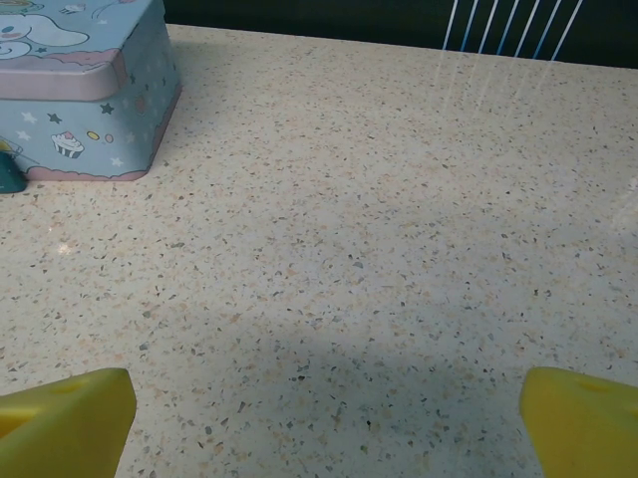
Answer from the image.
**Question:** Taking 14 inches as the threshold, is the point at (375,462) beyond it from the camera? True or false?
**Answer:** False

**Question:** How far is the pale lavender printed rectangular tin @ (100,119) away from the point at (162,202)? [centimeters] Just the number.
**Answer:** 5.6

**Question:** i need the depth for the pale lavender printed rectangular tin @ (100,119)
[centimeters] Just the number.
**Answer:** 21.7

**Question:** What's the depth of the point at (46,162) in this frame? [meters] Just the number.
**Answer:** 0.239

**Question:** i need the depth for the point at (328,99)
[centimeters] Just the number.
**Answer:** 32.0

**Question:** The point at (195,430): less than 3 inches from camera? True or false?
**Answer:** False

